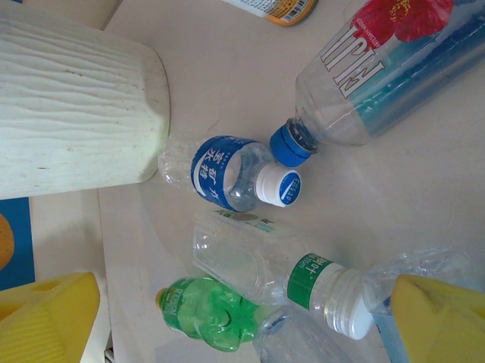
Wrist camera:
Prompt: To slide the blue-labelled bottle at (399,51) until it touches the green bottle at (201,308), which way, right or left, must the blue-labelled bottle at (399,51) be pushed as seen in the image?
Response: left

Prompt: If you faced the camera, which of your ears, right or left, would be farther from the blue-labelled bottle at (399,51)?
Response: right

Prompt: Does the blue-labelled bottle at (399,51) fail to be farther from the lens than the green bottle at (201,308)?
Response: yes

